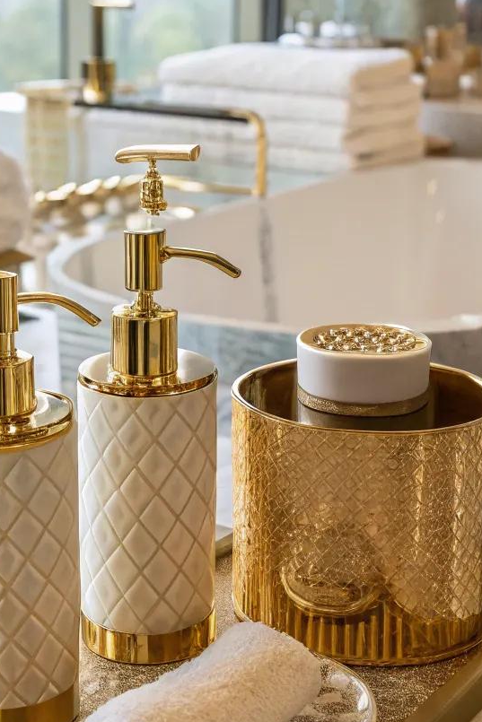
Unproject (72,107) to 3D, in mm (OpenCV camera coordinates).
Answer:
(-342, -514, 2729)

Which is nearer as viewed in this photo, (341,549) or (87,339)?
(341,549)

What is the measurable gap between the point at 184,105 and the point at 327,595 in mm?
2206

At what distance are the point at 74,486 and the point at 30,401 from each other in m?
0.05

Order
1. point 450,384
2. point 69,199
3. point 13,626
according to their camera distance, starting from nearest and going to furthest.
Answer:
1. point 13,626
2. point 450,384
3. point 69,199

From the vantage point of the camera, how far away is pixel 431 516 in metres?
0.68

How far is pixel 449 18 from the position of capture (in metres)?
4.17

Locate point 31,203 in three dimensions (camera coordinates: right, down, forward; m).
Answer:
(-0.29, -0.22, 1.89)

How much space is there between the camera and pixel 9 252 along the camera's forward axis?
1554 millimetres

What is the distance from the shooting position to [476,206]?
315 cm

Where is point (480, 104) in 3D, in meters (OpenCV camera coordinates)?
(0.62, -0.66, 3.48)

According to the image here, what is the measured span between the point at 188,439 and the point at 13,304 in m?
0.12

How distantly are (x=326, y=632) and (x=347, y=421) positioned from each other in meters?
0.11

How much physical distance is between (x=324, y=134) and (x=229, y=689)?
2.41m

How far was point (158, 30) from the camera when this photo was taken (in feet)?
13.5

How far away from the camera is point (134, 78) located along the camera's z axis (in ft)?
13.2

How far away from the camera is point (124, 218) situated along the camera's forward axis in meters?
2.27

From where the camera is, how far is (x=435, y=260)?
3195 millimetres

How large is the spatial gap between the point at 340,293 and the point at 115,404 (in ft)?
7.67

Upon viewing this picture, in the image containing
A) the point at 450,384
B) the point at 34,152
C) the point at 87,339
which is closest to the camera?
the point at 450,384

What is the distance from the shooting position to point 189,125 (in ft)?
9.57

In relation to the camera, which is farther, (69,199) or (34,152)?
(34,152)

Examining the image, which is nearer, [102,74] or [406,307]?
[102,74]
